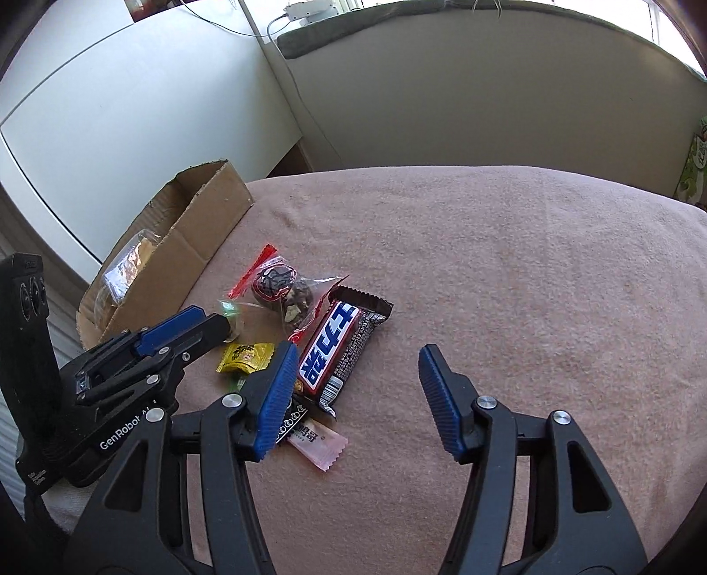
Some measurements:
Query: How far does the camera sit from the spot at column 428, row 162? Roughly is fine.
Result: About 64 centimeters
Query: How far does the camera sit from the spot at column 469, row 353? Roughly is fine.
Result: About 14 centimeters
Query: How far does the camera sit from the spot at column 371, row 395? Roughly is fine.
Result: About 14 centimeters
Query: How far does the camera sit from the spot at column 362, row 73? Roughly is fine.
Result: About 50 centimeters
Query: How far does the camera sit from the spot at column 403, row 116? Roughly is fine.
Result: About 56 centimeters
